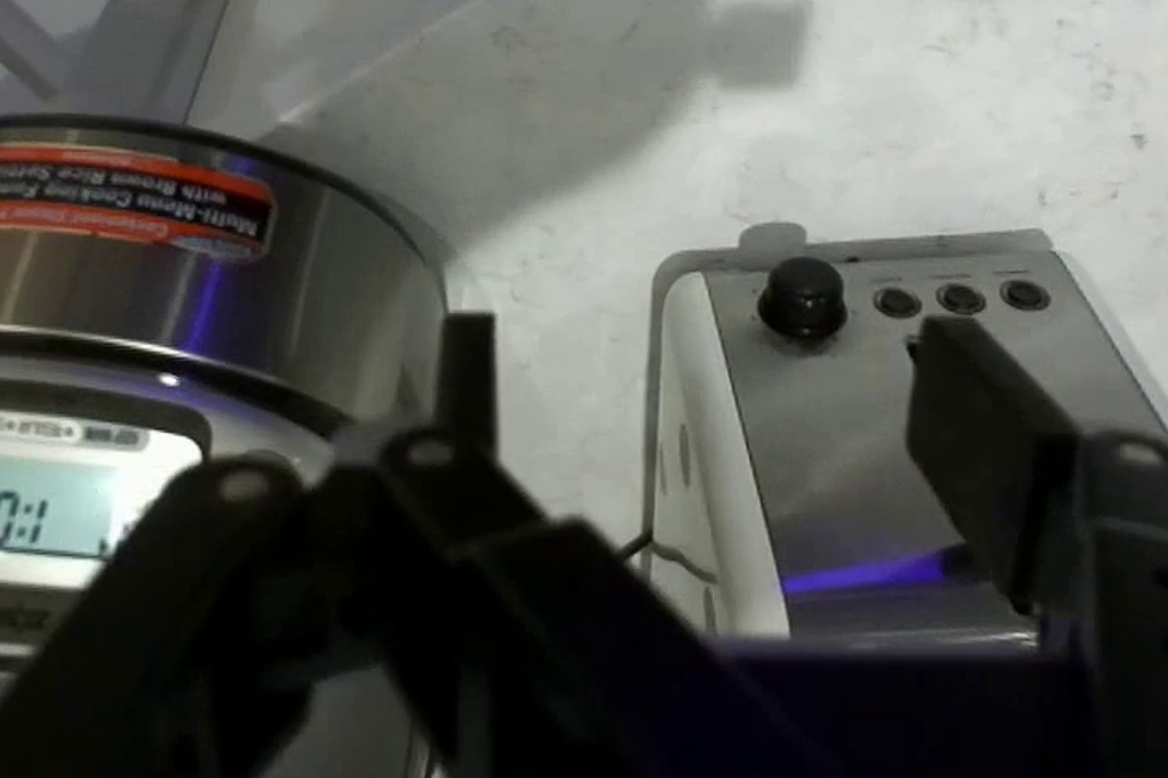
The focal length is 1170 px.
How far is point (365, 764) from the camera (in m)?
0.333
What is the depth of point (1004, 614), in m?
0.329
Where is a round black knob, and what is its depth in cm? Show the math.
Position in the image: (804, 315)
Endpoints: (759, 299), (842, 299)
Size in the image = 842 - 759 = 83 px
Actual size ~ 2.8 cm
Distance = focal length * actual size / size in the image = 1170 * 2.8 / 83 = 39.5 cm
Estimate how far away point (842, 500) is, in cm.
35.8
